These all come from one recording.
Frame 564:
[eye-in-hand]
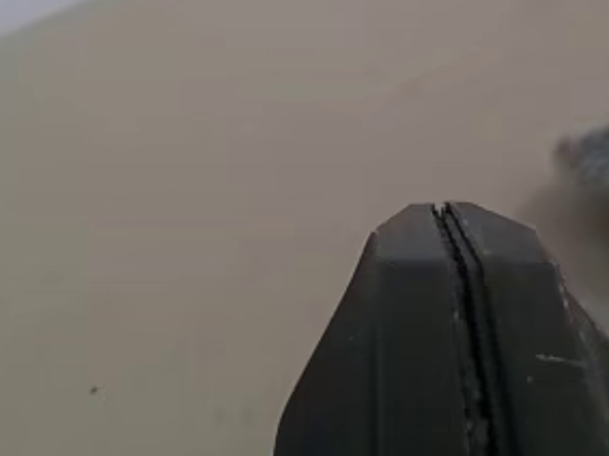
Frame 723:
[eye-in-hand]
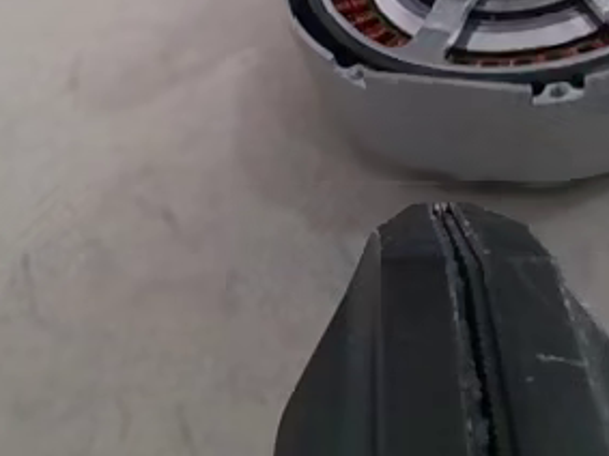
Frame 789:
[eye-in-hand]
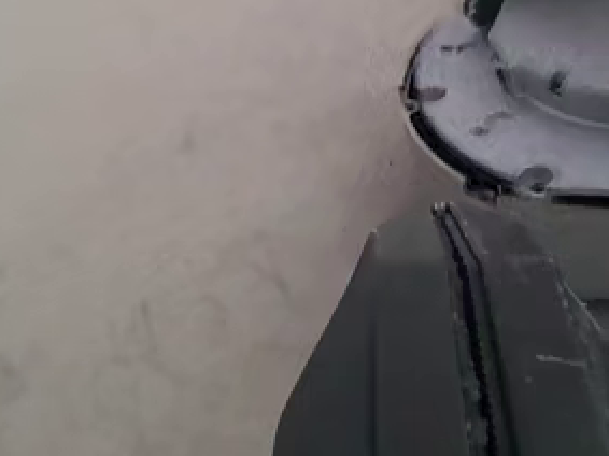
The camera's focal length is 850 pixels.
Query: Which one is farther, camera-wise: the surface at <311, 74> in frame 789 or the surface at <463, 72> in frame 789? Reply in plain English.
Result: The surface at <311, 74> in frame 789 is farther.
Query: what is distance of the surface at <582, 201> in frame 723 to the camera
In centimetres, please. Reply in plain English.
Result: Somewhere near 13.4cm.
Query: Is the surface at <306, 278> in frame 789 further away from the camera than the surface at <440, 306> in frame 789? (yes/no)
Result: yes
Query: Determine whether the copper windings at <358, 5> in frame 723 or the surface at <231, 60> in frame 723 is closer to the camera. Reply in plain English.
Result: The copper windings at <358, 5> in frame 723 is in front.
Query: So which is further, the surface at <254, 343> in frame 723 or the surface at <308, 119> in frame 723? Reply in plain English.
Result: the surface at <308, 119> in frame 723
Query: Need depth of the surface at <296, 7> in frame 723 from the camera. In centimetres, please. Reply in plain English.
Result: Close to 15.6cm.
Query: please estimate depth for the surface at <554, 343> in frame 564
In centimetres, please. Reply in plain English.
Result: The depth is 6.7cm.
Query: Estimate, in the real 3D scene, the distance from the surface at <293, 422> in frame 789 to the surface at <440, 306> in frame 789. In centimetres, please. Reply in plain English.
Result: Approximately 1.6cm.
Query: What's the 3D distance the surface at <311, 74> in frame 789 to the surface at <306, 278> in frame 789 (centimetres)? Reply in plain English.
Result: About 7.7cm, straight-line.
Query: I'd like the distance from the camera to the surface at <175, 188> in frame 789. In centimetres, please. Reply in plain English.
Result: Roughly 21.1cm from the viewpoint.
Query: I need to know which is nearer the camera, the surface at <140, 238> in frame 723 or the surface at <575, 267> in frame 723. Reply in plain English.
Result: That's the surface at <575, 267> in frame 723.
